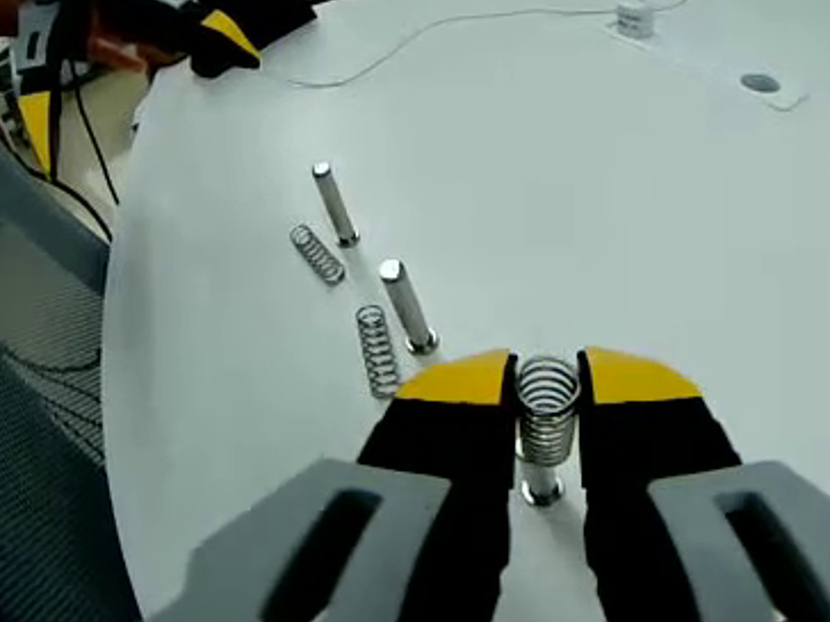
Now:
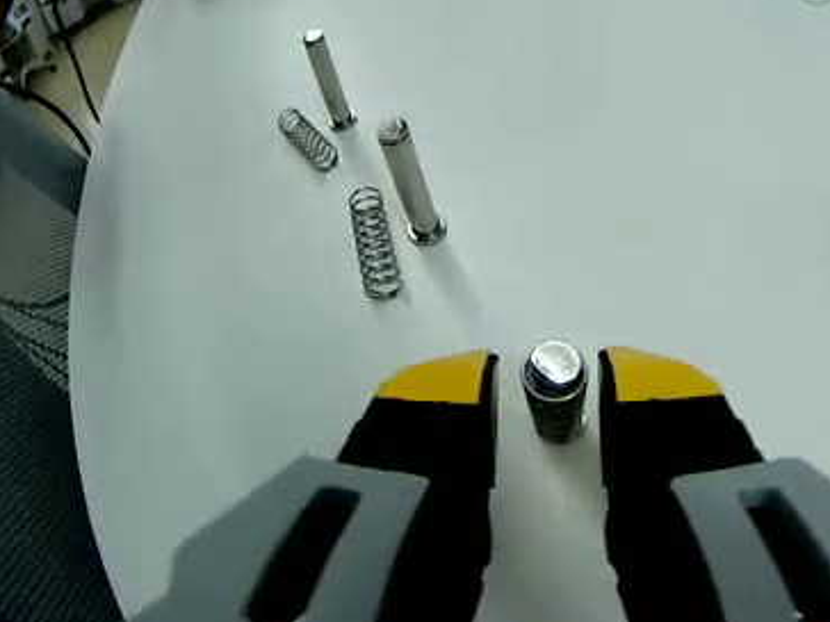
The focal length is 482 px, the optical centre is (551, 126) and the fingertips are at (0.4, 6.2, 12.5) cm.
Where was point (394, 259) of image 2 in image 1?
[395, 366]
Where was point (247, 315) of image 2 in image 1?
[269, 403]
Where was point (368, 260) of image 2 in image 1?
[373, 366]
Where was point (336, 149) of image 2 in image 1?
[343, 265]
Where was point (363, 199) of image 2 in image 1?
[368, 315]
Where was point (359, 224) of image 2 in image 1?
[365, 335]
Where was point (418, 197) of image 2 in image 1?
[414, 317]
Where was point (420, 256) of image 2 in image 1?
[417, 363]
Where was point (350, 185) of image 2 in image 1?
[356, 300]
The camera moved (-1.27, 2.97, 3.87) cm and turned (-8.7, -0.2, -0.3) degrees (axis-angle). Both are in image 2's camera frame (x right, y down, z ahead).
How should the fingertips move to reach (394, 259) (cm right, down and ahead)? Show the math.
Same point in image 1: (395, 366)
Lens distortion: too large to triangulate
Depth by eye ≈ 18.1 cm
Right of the camera ≈ -6.3 cm
Down from the camera ≈ 5.4 cm
From the fingertips = (right, down, depth) − fingertips = (-6.3, 5.4, 18.1) − (0.4, 6.2, 12.5) = (-6.7, -0.8, 5.6) cm
Would the fingertips close on that exact spot? no
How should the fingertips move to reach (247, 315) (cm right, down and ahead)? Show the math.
Same point in image 1: (269, 403)
Lens distortion: too large to triangulate
Depth by eye ≈ 16.1 cm
Right of the camera ≈ -12.7 cm
Down from the camera ≈ 7.9 cm
From the fingertips = (right, down, depth) − fingertips = (-12.7, 7.9, 16.1) − (0.4, 6.2, 12.5) = (-13.1, 1.7, 3.6) cm
Would the fingertips close on that exact spot? no
